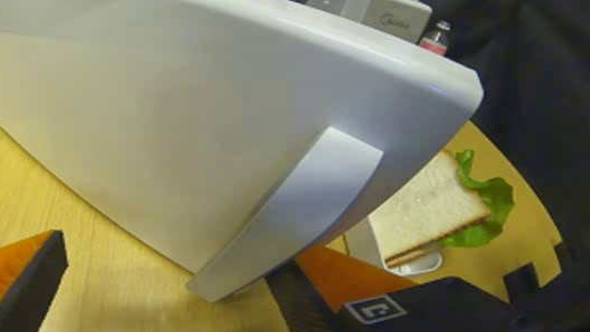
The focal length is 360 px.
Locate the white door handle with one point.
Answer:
[296, 212]

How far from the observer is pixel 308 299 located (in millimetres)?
111

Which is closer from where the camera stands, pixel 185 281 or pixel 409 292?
pixel 409 292

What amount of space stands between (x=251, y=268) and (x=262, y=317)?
13.3cm

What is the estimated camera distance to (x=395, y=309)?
9.3 cm

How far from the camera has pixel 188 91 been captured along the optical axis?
131 millimetres

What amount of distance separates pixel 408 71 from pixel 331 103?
0.028 metres

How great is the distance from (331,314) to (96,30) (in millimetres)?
159

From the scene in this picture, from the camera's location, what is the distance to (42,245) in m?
0.108

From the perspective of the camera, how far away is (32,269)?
9.1 cm

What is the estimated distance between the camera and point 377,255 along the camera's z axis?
28.7cm

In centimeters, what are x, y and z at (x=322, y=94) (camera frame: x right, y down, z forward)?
(0.9, -2.5, 11.1)

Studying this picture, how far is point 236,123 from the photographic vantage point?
13.2 cm

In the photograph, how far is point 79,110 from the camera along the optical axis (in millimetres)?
174

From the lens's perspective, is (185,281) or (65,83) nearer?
(65,83)

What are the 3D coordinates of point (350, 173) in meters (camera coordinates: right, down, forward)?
(0.018, 0.003, 0.115)

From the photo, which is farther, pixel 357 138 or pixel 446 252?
pixel 446 252

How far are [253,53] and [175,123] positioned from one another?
0.057 meters
